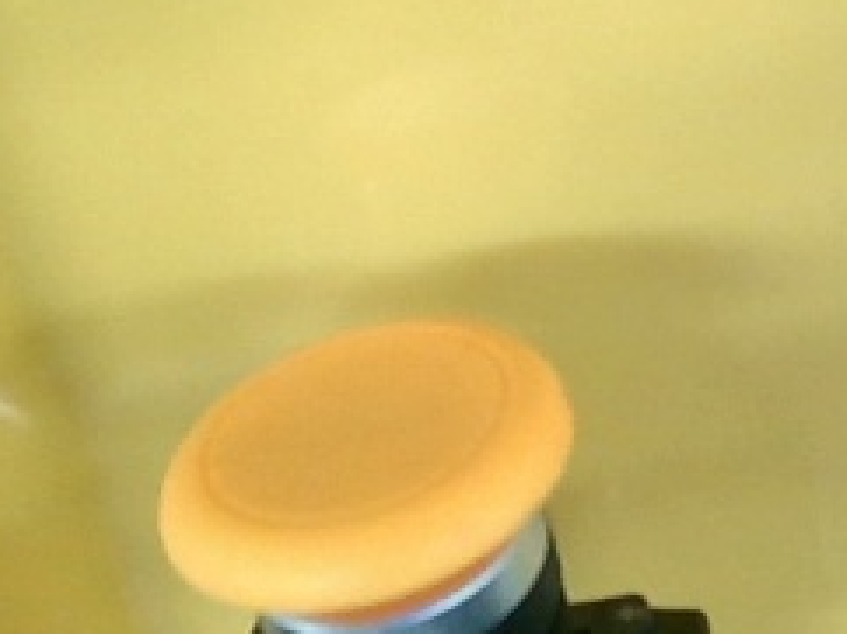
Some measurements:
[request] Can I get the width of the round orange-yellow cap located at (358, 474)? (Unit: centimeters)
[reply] 3.9 cm
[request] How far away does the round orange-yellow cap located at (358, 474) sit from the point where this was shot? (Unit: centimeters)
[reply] 12.5 cm
